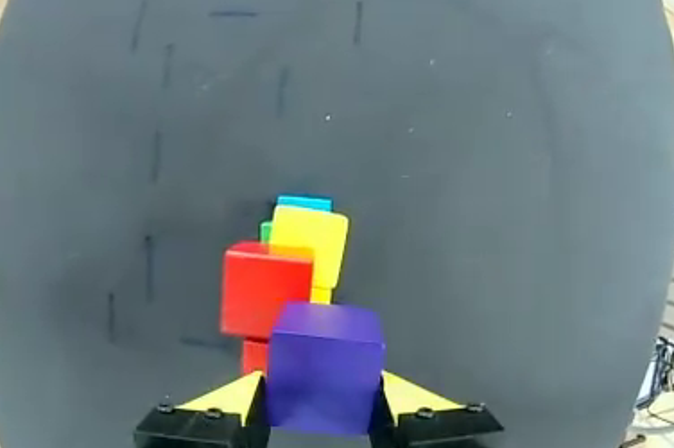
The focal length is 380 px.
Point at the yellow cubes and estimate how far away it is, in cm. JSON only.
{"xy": [314, 241], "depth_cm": 15.4}
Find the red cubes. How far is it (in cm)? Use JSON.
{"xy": [267, 289], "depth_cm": 12.5}
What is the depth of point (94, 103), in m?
0.23
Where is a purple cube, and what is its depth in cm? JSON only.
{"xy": [323, 361], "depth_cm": 9.6}
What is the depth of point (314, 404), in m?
0.09
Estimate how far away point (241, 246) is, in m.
0.13
